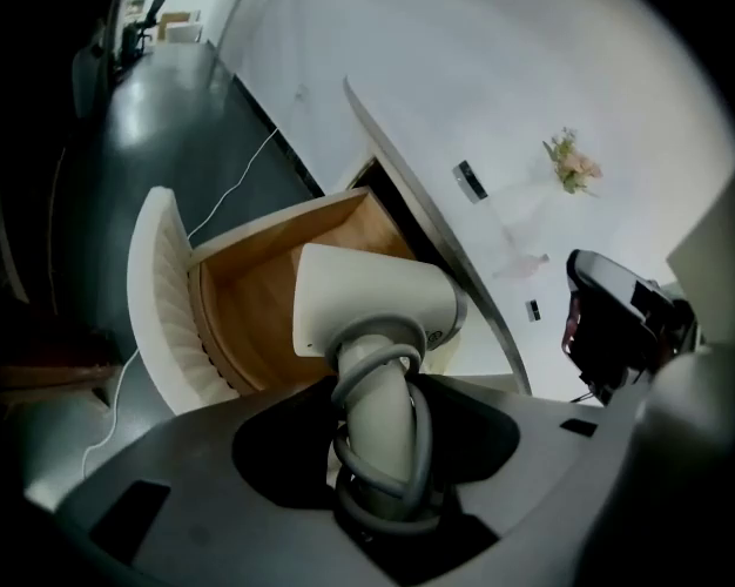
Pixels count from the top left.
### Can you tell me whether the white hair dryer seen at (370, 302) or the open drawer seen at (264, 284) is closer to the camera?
The white hair dryer is closest.

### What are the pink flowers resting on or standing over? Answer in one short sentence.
The pink flowers are on the white tabletop.

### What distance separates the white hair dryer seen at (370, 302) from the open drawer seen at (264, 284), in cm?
I get 21.4 centimeters.

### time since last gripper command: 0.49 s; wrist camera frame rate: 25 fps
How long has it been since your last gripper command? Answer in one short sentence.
It has been 0.49 s since my last gripper command.

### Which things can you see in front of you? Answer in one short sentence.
I can see a hair dryer with a grey cord, an open drawer, a white tabletop, some flowers and a dark floor.

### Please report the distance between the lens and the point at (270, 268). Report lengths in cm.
I'd say 24.7 centimeters.

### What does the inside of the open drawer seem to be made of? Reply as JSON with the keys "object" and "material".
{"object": "inside of the open drawer", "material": "wood"}

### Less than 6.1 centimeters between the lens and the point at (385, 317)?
nope

